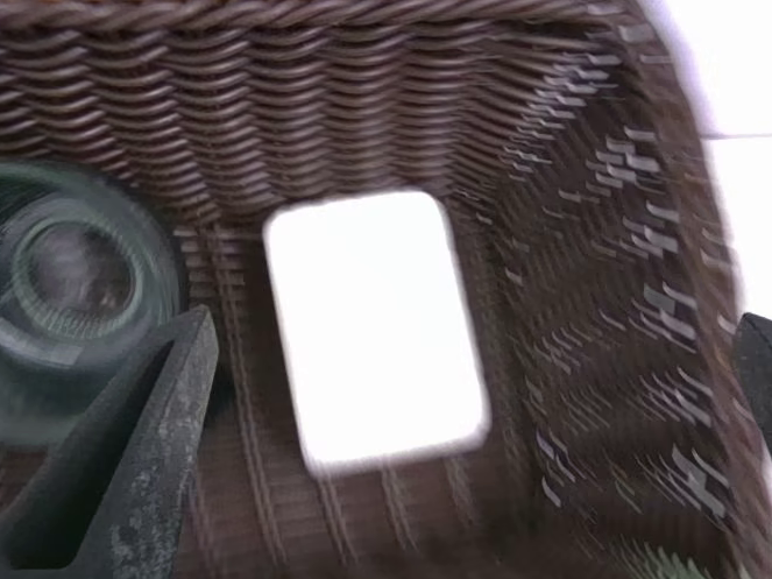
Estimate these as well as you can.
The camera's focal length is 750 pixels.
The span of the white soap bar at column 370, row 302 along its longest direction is 0.101 metres.
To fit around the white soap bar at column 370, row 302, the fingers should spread 0.070 metres.
